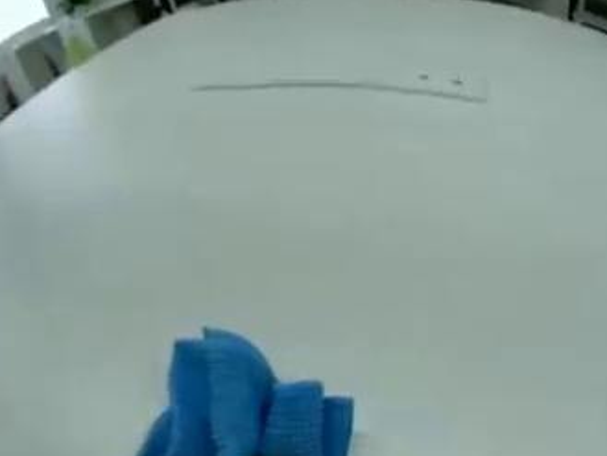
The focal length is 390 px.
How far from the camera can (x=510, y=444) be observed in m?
0.118

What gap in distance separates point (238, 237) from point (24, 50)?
459.4 cm

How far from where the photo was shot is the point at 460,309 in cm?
16.6

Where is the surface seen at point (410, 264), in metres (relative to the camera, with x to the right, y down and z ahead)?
(0.053, 0.016, 0.187)

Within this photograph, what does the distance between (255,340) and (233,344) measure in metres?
0.040

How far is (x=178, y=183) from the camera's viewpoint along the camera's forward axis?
26.3cm

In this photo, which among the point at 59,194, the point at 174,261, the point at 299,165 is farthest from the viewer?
the point at 59,194

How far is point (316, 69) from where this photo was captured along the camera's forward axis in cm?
39.7

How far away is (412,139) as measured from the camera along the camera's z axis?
0.893 ft

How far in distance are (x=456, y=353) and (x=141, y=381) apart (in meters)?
0.139

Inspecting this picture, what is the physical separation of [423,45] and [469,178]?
29.5 cm

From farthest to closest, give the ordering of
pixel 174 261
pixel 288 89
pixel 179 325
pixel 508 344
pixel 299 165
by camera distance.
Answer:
1. pixel 288 89
2. pixel 299 165
3. pixel 174 261
4. pixel 179 325
5. pixel 508 344

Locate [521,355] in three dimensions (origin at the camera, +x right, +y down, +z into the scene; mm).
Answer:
(98, 49, 145)

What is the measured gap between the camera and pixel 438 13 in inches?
23.45

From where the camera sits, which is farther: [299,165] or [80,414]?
[299,165]

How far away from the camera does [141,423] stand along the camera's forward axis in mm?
136

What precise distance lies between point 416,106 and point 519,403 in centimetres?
24.8

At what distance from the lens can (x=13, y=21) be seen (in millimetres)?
3295

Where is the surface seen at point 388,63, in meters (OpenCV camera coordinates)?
(0.099, -0.180, 0.395)

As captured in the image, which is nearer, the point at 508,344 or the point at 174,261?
the point at 508,344

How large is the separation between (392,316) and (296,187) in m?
0.107

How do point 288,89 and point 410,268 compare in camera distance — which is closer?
point 410,268

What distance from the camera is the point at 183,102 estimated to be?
378 millimetres
